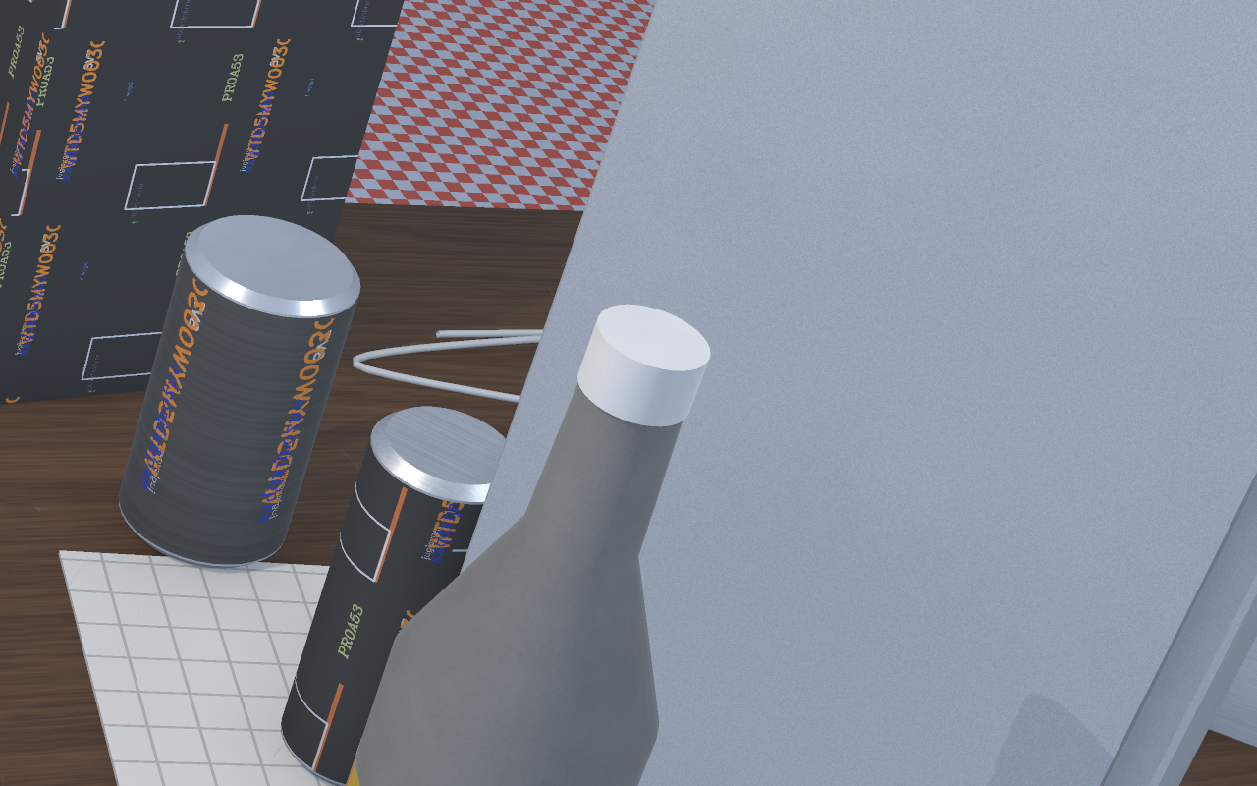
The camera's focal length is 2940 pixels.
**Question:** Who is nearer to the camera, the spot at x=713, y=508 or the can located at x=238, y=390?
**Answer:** The spot at x=713, y=508

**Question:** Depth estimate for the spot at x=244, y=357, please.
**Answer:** 106.3 cm

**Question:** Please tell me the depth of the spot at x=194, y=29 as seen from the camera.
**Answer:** 111.2 cm

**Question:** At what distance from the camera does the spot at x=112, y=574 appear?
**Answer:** 109.5 cm

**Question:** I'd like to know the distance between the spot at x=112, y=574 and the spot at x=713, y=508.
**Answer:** 30.2 cm

